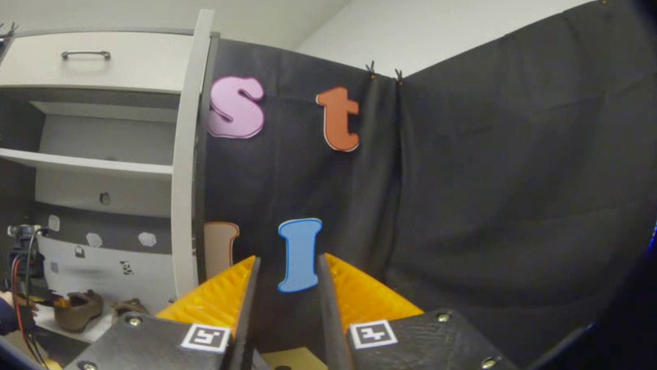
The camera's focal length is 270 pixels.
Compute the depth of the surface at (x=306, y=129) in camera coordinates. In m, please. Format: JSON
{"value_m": 0.804}
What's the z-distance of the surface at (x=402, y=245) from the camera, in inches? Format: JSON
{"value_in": 34.1}
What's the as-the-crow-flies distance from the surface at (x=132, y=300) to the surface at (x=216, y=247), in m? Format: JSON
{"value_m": 0.334}
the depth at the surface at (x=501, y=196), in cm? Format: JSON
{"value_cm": 67.3}
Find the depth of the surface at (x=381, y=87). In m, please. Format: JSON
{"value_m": 0.998}
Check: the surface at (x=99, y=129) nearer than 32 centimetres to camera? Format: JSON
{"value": false}
